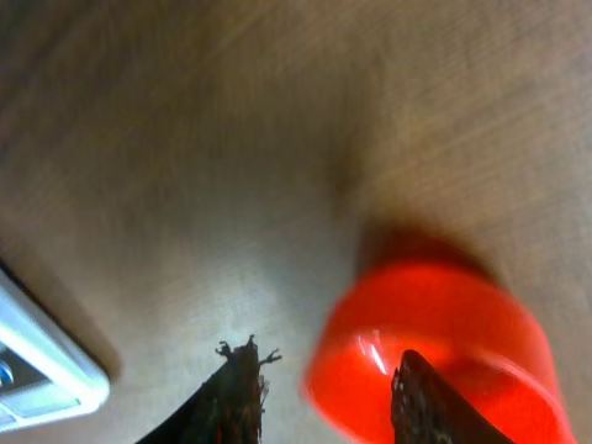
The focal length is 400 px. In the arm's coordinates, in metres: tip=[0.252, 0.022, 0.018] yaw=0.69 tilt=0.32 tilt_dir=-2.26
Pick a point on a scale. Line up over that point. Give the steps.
Scale: at (21, 380)
Spot straight below the gripper: (343, 339)
Offset right in the image: about -0.153 m
Offset up in the image: about -0.074 m
Image right, in the arm's axes = (cos(yaw), sin(yaw)) = (cos(0.69), sin(0.69)) = (0.771, 0.637)
Image up, in the arm's axes = (-sin(yaw), cos(yaw)) = (-0.637, 0.771)
Move = offset right * image right + offset up * image up = -0.153 * (0.771, 0.637) + (-0.074) * (-0.637, 0.771) = (-0.071, -0.155) m
Target = tip + move = (0.252, 0.022) + (-0.071, -0.155) = (0.181, -0.133) m
Length of the move = sqrt((-0.071)^2 + (-0.155)^2) = 0.170 m
Already lined up (within 0.02 m)? 0.170 >= 0.02, so no
